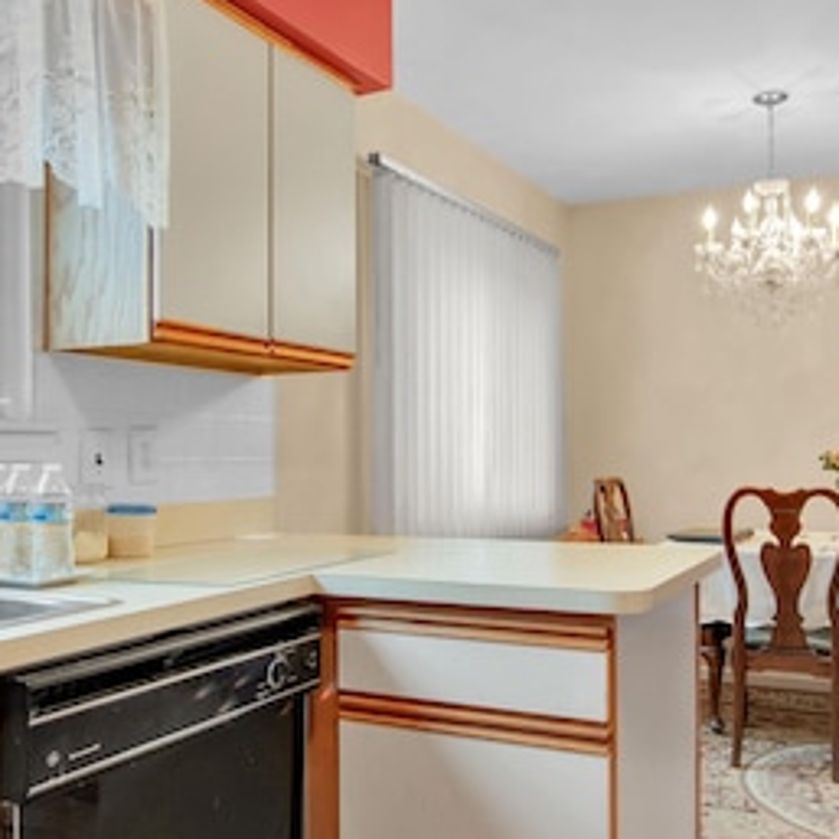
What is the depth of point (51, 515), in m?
1.646
